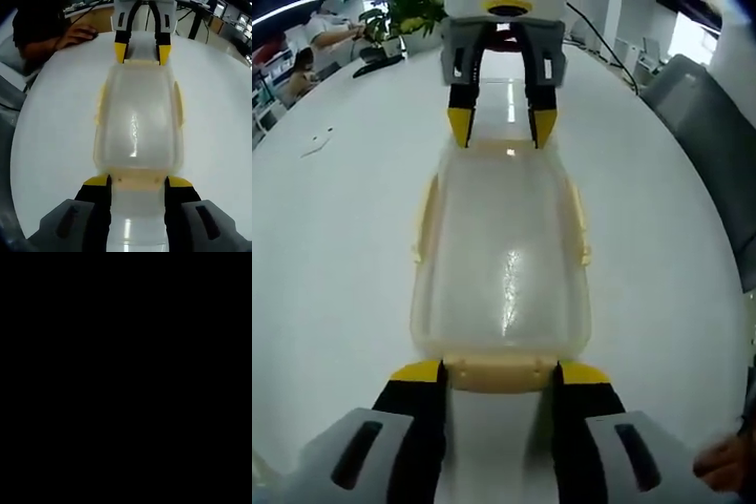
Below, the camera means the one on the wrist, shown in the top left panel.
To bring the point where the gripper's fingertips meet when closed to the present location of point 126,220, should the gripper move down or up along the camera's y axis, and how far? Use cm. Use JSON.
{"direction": "down", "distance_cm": 6.0}

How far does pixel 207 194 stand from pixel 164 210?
0.211 ft

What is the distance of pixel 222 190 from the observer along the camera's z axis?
9.6cm

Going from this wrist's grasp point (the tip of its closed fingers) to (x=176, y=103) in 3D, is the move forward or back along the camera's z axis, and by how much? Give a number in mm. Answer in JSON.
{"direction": "forward", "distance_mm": 20}

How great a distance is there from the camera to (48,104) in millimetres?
171

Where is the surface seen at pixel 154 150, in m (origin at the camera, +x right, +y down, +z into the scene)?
(0.034, 0.030, 0.126)

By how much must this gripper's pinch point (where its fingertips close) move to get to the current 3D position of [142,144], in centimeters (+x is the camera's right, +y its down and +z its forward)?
(-0.4, -3.6, 0.5)

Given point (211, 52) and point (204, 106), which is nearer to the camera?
point (204, 106)

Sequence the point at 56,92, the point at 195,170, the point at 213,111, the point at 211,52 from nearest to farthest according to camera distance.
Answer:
the point at 195,170 < the point at 213,111 < the point at 56,92 < the point at 211,52

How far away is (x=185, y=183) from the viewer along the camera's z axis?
0.260ft

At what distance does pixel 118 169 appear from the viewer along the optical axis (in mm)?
122

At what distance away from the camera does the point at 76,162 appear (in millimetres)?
132

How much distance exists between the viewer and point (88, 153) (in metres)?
0.135

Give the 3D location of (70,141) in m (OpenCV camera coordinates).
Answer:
(-0.079, 0.021, 0.142)

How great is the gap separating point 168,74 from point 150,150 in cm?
13.3

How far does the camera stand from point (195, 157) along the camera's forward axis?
0.396ft

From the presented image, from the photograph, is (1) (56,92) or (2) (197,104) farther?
(1) (56,92)

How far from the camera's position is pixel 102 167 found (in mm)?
126

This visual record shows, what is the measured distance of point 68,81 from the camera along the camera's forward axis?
0.184 metres

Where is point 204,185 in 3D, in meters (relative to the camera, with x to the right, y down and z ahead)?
(0.103, 0.081, 0.105)

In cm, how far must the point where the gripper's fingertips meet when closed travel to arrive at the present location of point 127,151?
3.5

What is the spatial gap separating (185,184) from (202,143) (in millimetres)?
77

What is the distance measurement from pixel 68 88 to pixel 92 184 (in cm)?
17.0

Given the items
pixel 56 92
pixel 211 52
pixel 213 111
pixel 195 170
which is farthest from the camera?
pixel 211 52

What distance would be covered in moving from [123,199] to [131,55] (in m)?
0.246

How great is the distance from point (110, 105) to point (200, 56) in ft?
0.843

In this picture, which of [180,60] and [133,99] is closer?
[133,99]
